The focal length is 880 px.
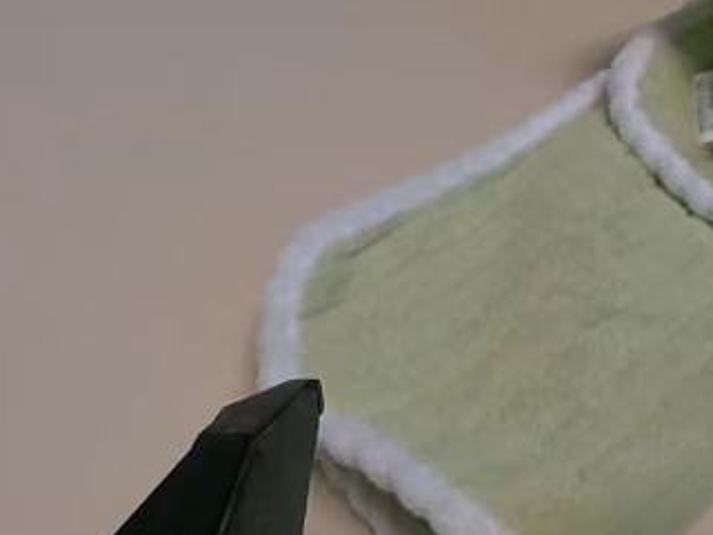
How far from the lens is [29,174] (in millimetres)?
265

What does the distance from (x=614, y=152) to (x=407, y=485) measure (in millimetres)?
137

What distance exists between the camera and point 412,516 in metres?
0.177

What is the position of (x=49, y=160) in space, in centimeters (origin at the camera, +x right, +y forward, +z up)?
(-8.7, 26.9, 3.0)

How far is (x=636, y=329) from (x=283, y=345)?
85 mm

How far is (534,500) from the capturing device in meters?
0.167

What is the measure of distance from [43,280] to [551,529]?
14.3cm

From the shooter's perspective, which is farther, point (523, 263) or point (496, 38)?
point (496, 38)

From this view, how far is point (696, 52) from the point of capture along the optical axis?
0.272 m

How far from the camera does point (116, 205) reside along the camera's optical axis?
25.7cm

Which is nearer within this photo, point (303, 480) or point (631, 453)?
point (303, 480)

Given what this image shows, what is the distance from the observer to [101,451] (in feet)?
0.645

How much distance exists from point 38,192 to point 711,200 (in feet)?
0.619

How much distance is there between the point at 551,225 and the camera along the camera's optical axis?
0.781 feet

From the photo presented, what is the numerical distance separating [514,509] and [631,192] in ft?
0.387

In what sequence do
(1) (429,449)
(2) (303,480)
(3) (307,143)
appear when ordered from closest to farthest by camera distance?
(2) (303,480) → (1) (429,449) → (3) (307,143)

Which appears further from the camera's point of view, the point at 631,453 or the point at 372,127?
the point at 372,127

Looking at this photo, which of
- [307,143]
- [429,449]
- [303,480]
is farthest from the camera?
[307,143]

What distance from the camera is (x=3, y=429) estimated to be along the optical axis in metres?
0.201

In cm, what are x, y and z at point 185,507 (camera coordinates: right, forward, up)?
(-1.7, 8.9, -2.4)

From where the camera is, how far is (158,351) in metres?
0.218

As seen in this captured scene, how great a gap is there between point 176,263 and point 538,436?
0.109 m

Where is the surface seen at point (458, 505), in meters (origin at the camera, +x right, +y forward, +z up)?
(0.019, 0.159, -0.044)
